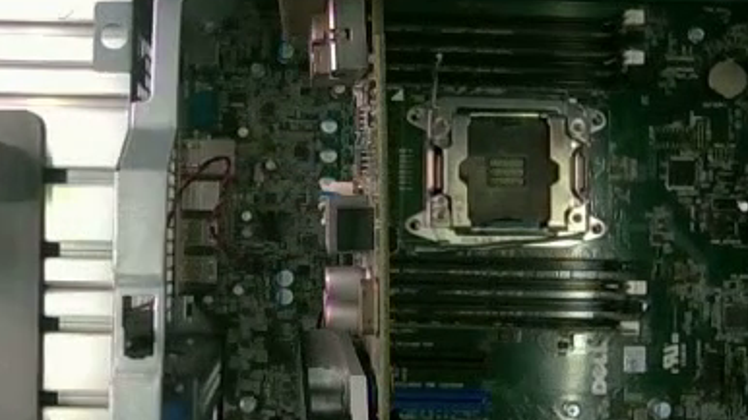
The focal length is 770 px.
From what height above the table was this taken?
About 40.6 cm.
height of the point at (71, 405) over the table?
About 0.0 cm.
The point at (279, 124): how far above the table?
About 1.7 cm.
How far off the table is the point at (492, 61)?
About 1.8 cm.
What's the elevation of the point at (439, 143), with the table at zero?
About 1.8 cm.
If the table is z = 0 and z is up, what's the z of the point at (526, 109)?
About 1.8 cm.
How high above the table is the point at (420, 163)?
About 1.8 cm.
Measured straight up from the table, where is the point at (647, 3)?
About 1.7 cm.
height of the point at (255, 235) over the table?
About 1.8 cm.
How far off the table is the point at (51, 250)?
About 0.0 cm.
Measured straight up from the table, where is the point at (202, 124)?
About 2.5 cm.
